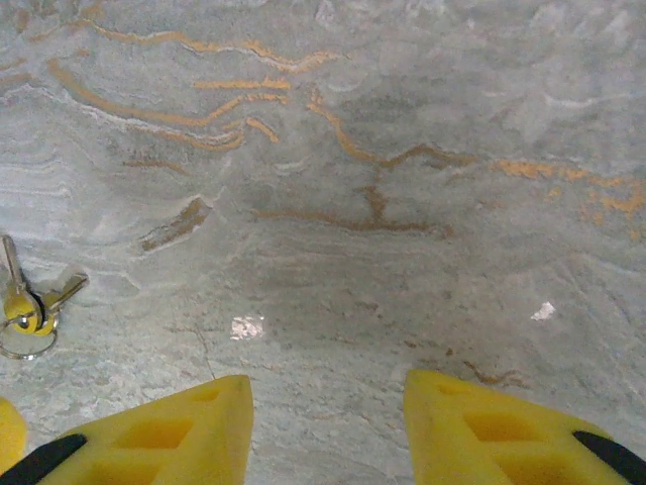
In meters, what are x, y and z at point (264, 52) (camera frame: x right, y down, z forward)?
(-0.013, -0.041, 0.085)

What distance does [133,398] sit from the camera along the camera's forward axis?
0.125 metres

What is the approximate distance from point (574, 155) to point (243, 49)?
0.073 m

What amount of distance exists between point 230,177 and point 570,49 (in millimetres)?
75

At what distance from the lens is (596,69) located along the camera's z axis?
0.241 ft

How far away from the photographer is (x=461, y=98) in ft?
0.262

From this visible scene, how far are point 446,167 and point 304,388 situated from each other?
7.0 cm

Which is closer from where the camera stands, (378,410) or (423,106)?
(423,106)

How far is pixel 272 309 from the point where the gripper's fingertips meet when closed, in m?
0.026

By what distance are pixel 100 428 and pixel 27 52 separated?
0.302 feet

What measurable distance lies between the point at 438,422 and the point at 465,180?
0.160 feet

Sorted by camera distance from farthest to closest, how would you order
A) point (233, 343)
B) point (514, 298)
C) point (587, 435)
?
point (233, 343)
point (514, 298)
point (587, 435)

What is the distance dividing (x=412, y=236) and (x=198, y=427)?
0.058 metres

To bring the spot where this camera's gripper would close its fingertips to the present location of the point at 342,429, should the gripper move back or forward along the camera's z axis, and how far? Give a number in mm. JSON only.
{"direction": "forward", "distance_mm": 18}

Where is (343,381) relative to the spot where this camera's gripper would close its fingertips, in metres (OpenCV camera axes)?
(0.004, 0.002, 0.013)

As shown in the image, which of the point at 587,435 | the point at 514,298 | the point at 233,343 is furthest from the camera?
the point at 233,343

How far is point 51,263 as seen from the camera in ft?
0.380

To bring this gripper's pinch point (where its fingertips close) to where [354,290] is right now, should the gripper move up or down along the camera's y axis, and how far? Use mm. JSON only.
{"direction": "up", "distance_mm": 24}

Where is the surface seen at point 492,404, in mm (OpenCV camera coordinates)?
(31, 30, 73)

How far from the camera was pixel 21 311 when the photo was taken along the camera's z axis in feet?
0.400

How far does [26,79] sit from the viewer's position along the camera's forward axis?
99 millimetres

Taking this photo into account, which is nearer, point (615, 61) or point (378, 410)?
point (615, 61)

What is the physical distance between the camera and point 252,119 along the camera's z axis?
0.090 metres

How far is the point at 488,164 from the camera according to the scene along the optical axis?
3.24 inches

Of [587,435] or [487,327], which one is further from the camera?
[487,327]

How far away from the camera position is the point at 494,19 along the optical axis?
75 mm

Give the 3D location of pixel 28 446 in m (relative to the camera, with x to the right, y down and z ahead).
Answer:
(-0.109, 0.075, 0.144)
